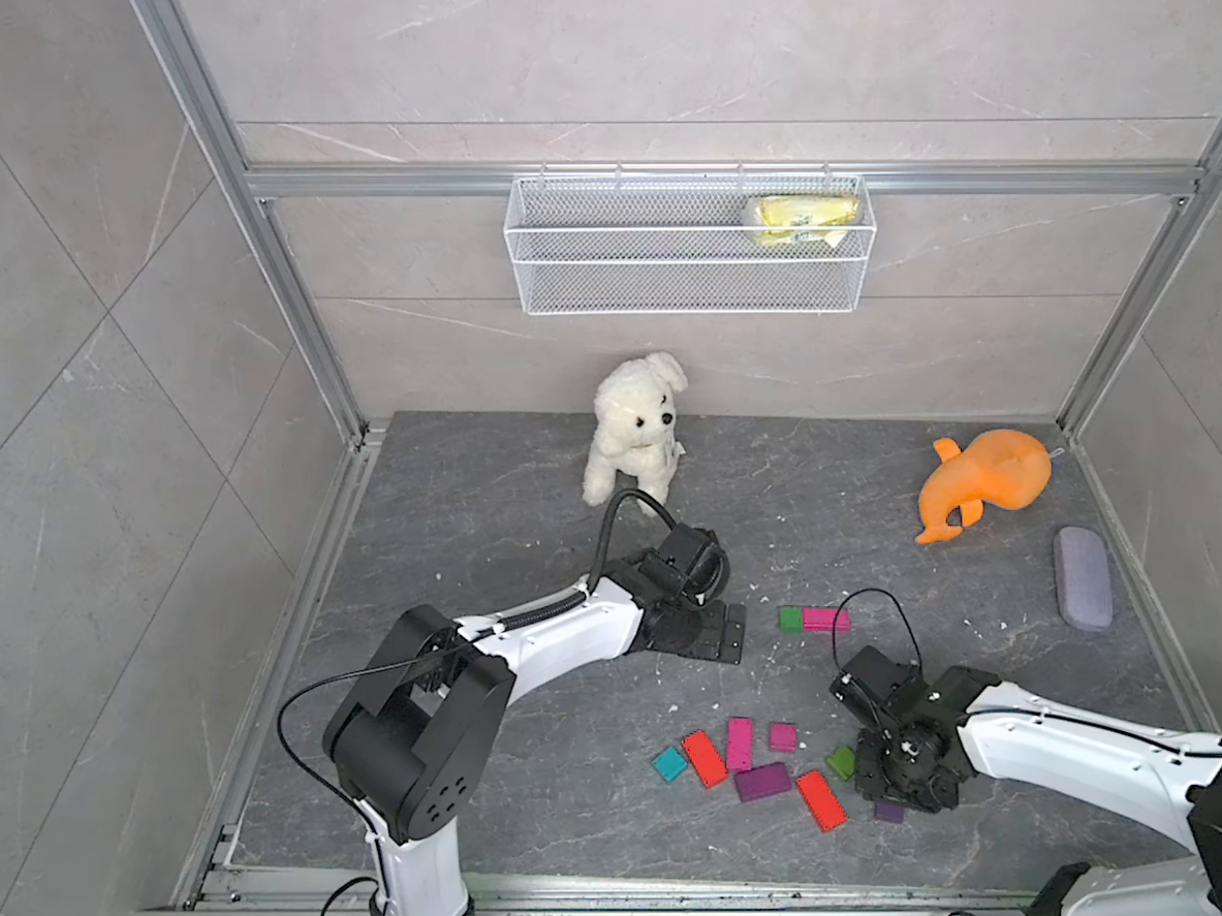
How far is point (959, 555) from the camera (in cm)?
107.2
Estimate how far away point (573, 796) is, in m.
0.861
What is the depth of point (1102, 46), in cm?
83.9
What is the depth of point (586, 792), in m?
0.862
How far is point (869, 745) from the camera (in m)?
0.794
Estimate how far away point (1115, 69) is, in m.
0.861
